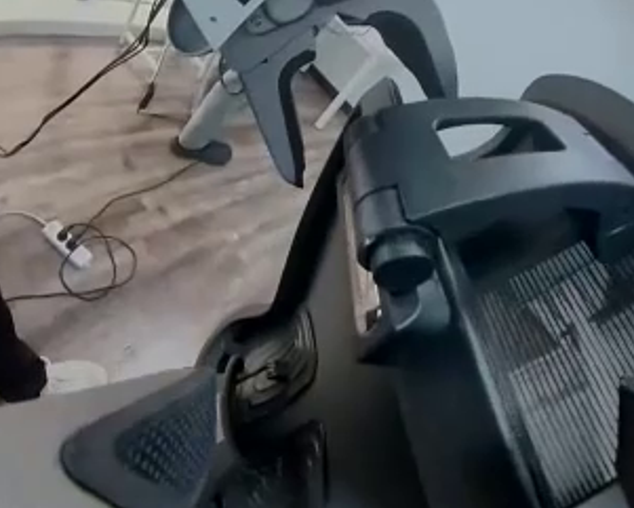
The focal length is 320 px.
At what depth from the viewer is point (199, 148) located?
1420mm

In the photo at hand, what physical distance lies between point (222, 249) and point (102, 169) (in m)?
0.572

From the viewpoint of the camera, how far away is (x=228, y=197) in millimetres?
1421

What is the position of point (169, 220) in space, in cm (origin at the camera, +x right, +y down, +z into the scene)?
(-56.7, -12.1, 121.4)

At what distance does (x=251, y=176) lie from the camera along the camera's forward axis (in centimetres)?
156.6

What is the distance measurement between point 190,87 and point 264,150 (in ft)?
1.864

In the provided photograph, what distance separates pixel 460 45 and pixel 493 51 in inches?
10.40

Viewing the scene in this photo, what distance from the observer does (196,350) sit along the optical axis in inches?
39.64

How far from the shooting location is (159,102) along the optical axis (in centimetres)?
149.7

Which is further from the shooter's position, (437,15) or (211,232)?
(211,232)

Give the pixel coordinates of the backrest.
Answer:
(437,391)

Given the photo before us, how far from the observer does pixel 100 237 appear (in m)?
1.038

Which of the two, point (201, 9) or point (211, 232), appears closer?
point (201, 9)

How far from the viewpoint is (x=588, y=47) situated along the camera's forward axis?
1.385 m

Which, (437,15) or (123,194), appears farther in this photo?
(123,194)

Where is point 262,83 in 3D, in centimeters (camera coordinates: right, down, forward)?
(-3.7, -10.2, 18.1)

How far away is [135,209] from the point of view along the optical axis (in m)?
1.158

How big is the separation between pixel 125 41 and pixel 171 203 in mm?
1197
